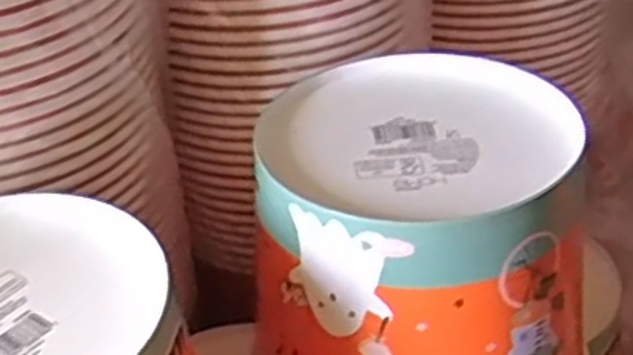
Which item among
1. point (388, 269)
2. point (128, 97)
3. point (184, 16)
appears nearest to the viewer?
point (388, 269)

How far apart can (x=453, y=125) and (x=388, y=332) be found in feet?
0.32

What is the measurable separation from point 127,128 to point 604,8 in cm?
31.7

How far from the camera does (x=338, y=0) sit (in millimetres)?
415

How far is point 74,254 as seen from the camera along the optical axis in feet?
1.03

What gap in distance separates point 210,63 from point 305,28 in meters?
0.05

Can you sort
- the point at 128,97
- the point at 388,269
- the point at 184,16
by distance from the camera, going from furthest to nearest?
1. the point at 184,16
2. the point at 128,97
3. the point at 388,269

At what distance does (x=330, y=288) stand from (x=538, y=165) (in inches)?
3.61

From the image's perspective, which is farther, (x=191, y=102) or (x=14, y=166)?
(x=191, y=102)

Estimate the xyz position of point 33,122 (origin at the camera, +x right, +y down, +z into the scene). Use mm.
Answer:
(-114, -22, 341)

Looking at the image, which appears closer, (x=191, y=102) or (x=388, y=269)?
(x=388, y=269)

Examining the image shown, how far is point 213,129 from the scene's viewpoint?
44.9 centimetres

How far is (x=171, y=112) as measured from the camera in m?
0.45

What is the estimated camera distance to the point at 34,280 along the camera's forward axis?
1.006 ft

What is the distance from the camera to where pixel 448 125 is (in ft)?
1.24

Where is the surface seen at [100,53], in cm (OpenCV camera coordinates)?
(-8.7, -5.1, 34.8)

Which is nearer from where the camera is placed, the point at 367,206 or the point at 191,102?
the point at 367,206

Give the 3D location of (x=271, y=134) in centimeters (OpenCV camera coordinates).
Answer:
(-1.9, -1.8, 37.1)

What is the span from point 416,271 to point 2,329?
0.481ft

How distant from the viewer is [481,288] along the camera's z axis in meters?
0.32

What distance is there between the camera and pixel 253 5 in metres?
0.41

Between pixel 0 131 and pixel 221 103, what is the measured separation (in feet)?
0.42

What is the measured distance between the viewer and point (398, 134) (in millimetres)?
376
